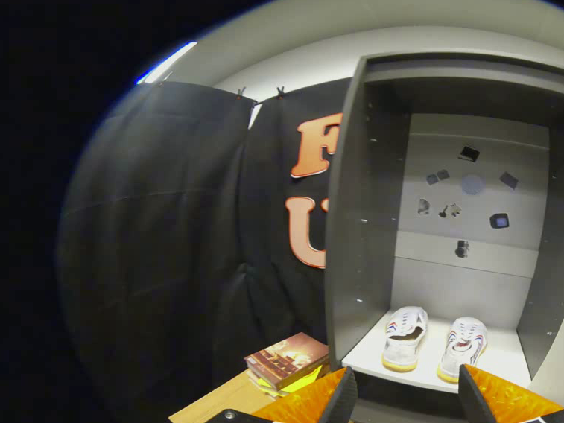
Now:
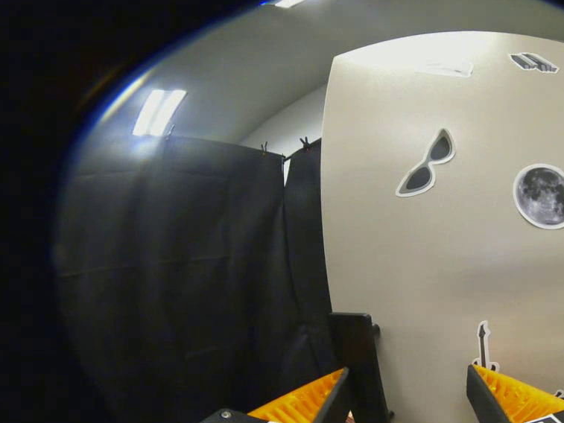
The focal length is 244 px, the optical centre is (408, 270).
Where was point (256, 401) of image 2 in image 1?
[193, 344]
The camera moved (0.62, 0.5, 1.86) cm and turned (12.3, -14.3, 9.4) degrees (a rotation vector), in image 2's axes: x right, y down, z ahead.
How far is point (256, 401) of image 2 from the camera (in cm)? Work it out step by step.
In image 1: (193, 344)
Lens distortion: too large to triangulate
Depth ≈ 70.1 cm
